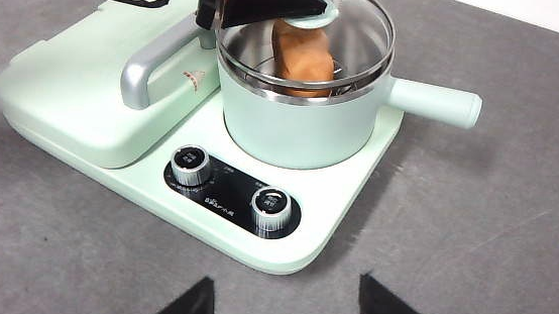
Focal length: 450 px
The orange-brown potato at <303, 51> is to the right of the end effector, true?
Yes.

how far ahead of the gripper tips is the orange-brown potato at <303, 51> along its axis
Around 31 cm.

